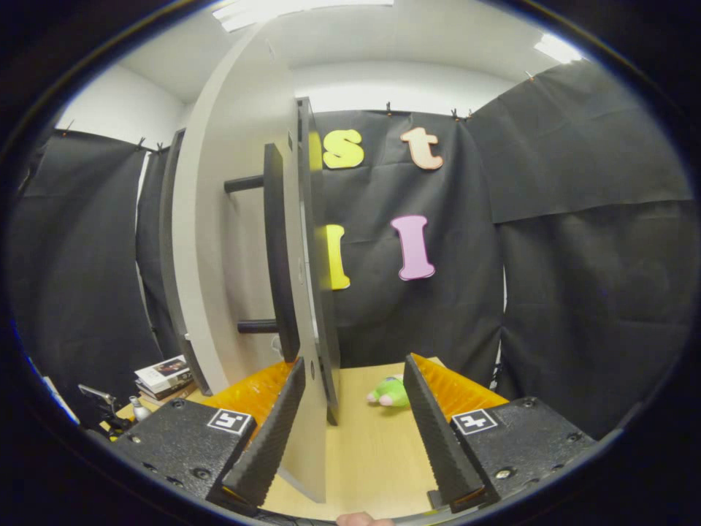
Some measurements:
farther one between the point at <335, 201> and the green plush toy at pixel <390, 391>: the point at <335, 201>
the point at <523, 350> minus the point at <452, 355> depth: -19.3 cm
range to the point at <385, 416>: 53.8 cm
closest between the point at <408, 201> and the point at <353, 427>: the point at <353, 427>
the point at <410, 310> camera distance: 98.2 cm
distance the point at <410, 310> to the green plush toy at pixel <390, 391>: 48.7 cm
